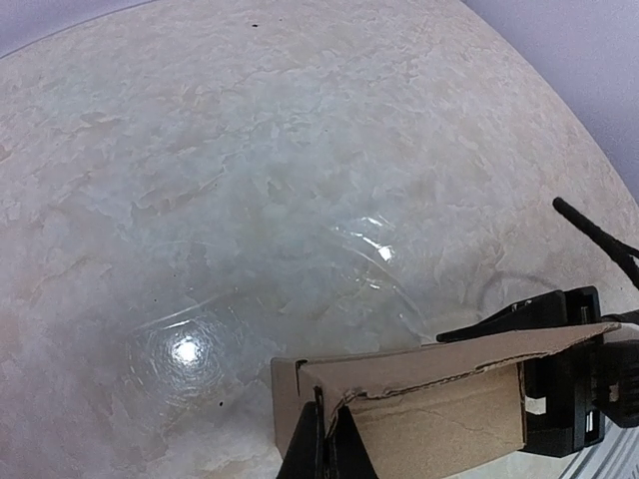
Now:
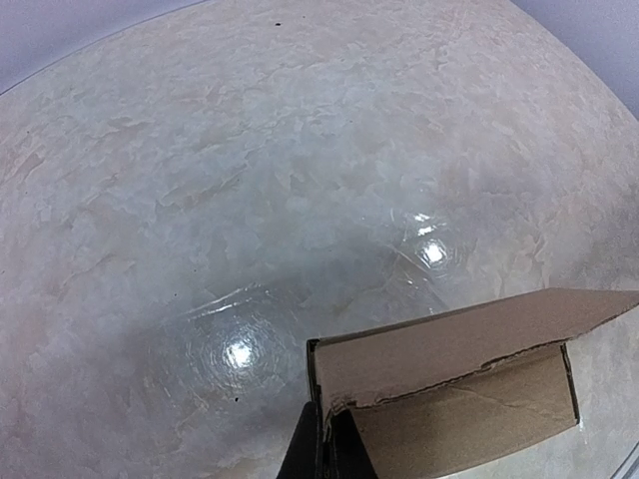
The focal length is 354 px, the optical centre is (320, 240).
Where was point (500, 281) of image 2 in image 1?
[464, 290]
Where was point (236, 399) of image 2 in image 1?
[220, 404]
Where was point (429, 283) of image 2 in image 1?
[400, 291]
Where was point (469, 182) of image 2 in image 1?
[436, 194]
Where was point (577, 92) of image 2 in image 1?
[538, 110]
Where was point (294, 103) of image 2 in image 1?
[270, 108]
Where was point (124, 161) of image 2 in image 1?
[97, 159]
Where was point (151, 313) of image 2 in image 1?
[130, 319]
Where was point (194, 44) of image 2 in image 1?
[169, 39]
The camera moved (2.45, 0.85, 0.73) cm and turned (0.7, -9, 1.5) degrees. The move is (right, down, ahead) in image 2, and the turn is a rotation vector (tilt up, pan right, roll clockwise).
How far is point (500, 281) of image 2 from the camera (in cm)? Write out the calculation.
Same point in image 1: (464, 290)
Lens distortion: too large to triangulate
Depth by eye ≈ 24.6 cm
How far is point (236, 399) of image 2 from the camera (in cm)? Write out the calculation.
Same point in image 1: (220, 404)
Lens distortion: too large to triangulate
Depth by eye ≈ 20.2 cm
